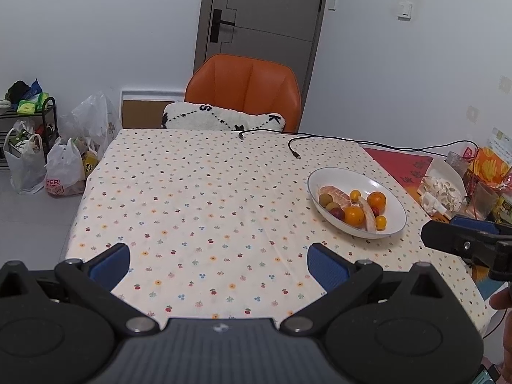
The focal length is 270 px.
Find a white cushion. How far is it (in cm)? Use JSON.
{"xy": [223, 117], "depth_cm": 103.6}
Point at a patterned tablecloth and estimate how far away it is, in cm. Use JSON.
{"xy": [204, 200], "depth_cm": 45.3}
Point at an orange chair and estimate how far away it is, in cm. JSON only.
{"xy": [244, 95], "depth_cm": 112.2}
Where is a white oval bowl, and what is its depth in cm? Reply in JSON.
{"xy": [388, 193], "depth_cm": 48.4}
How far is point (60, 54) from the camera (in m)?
1.479
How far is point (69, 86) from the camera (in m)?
1.623
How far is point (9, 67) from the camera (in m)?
1.400
